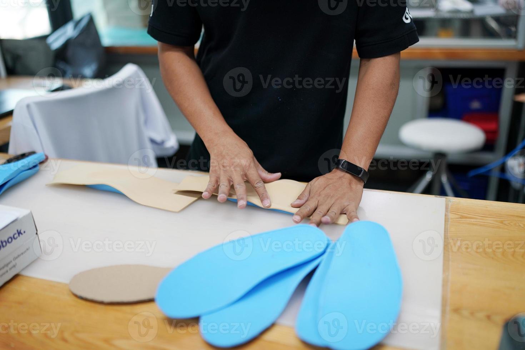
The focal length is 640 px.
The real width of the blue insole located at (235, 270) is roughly 0.3 feet.
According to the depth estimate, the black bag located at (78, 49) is 8.4 feet from the camera.
